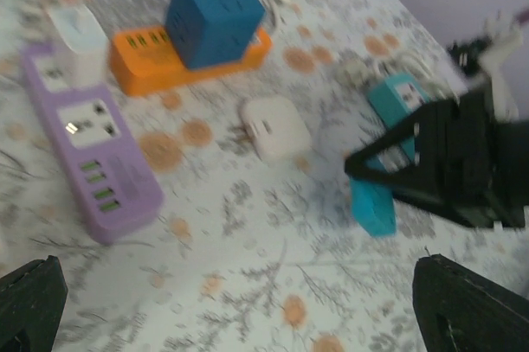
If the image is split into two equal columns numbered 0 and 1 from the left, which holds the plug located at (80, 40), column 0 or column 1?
column 0
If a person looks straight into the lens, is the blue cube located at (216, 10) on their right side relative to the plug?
no
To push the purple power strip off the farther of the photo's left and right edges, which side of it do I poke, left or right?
left
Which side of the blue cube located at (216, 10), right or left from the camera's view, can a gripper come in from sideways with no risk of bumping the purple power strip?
right
